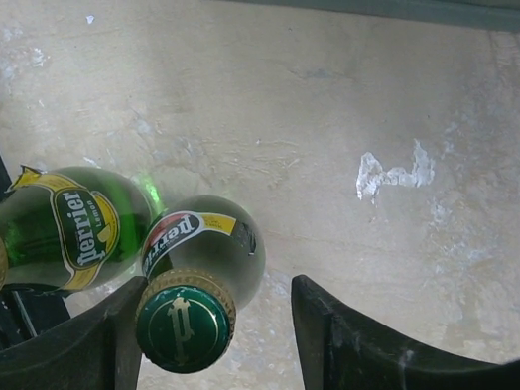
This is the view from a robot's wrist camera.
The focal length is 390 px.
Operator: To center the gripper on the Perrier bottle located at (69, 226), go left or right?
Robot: Left, I think.
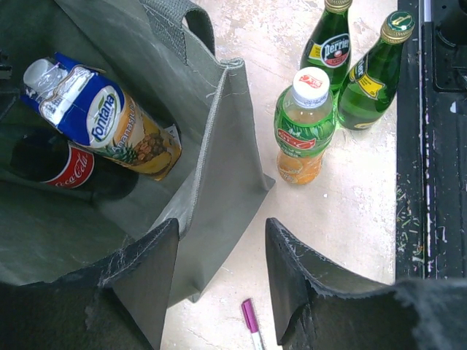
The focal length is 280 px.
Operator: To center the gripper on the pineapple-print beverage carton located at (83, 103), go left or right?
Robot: Left, I think.
